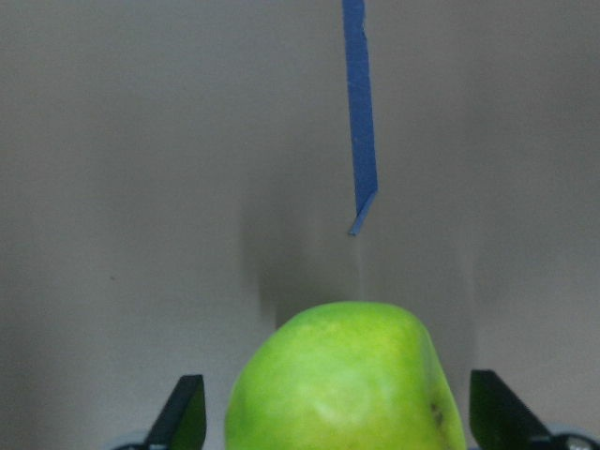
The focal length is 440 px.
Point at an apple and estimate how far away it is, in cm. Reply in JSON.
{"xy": [349, 377], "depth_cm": 13.9}
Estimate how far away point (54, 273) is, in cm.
18.8
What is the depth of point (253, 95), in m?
0.185
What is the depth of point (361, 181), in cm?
18.2
